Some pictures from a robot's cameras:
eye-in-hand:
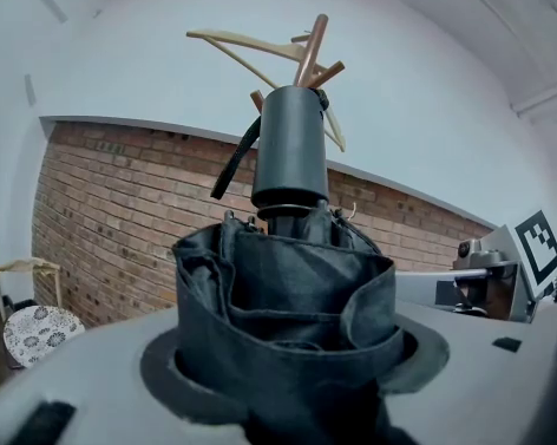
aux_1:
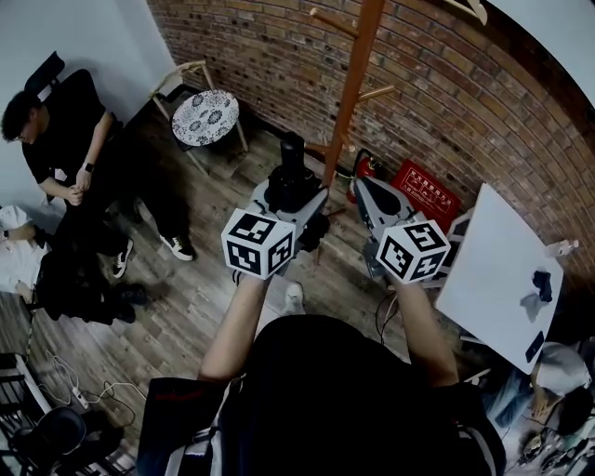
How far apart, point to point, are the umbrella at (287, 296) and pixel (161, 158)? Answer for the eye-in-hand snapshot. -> 0.903m
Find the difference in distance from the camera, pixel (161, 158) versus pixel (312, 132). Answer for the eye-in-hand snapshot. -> 0.617m
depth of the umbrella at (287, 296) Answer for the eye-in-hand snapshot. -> 0.071m
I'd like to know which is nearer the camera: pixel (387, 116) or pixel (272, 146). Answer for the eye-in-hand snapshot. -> pixel (272, 146)
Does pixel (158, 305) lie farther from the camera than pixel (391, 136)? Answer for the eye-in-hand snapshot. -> yes
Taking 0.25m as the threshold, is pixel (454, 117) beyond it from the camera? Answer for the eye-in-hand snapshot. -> yes
